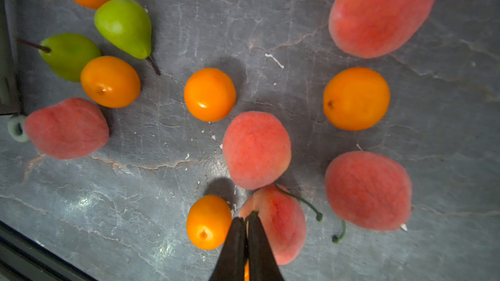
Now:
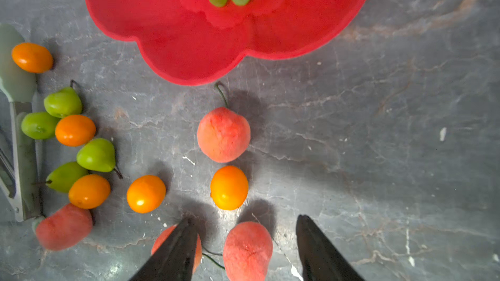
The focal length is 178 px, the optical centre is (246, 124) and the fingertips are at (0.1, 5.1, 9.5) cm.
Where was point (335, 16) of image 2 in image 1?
out of view
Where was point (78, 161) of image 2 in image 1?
[97, 27]
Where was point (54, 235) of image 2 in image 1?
[58, 134]
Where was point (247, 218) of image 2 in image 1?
[348, 149]
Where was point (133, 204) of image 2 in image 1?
[193, 104]
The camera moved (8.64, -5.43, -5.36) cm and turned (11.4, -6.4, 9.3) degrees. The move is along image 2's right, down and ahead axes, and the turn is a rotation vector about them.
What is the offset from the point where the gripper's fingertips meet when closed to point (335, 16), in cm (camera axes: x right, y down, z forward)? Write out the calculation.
In image 1: out of view, so can't triangulate
Depth by eye ≈ 10.3 cm
Right of the camera ≈ 5.2 cm
Down from the camera ≈ -5.9 cm
From the fingertips = (right, down, depth) − fingertips = (5.2, -5.9, 10.3) − (0.1, 5.1, 9.5) = (5.1, -11.0, 0.8) cm
Is that point where the fingertips would close? no
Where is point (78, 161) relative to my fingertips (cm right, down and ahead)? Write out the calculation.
In image 1: (97, 27)
Lens distortion: small, but non-square pixels can throw off triangulation
Depth by eye ≈ 17.9 cm
Right of the camera ≈ -16.9 cm
Down from the camera ≈ 3.5 cm
From the fingertips = (right, down, depth) − fingertips = (-16.9, 3.5, 17.9) − (0.1, 5.1, 9.5) = (-17.0, -1.6, 8.4) cm
Is that point where the fingertips would close? no
